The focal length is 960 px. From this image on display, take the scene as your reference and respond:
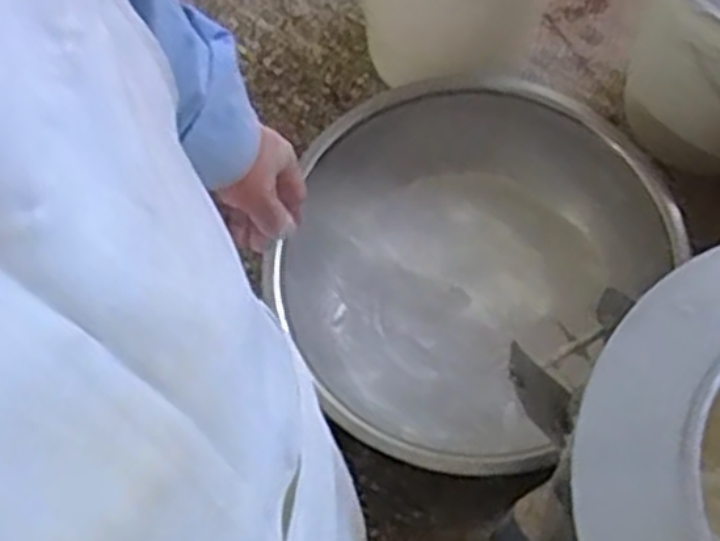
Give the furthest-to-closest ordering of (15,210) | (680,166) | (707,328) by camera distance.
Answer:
(680,166) → (707,328) → (15,210)

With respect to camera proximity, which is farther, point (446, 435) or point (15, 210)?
point (446, 435)

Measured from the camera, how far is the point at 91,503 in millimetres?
240

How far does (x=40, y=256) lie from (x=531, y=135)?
119.6cm

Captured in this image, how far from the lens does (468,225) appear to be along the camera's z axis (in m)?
1.427

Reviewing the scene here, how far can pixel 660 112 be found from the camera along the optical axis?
141.3cm

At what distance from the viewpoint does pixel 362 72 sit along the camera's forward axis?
150.9 centimetres

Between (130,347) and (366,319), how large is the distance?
114.2 centimetres

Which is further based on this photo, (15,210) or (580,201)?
(580,201)

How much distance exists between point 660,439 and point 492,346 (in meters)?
0.768

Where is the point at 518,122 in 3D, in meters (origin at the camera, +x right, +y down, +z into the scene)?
(0.223, -0.207, 1.342)

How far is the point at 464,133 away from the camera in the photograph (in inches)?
54.68

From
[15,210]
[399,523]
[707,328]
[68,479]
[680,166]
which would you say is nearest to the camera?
[15,210]

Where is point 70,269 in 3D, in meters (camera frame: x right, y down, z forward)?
(-0.064, 0.000, 0.215)

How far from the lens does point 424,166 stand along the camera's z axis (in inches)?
56.73

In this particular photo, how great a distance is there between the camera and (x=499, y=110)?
52.84 inches

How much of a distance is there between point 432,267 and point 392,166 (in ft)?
0.554

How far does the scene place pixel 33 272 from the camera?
0.206m

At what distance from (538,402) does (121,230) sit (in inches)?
30.58

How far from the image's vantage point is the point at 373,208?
4.738ft

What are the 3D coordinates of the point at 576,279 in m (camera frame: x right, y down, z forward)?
(0.310, 0.012, 1.365)

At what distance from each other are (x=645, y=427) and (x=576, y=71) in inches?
40.56
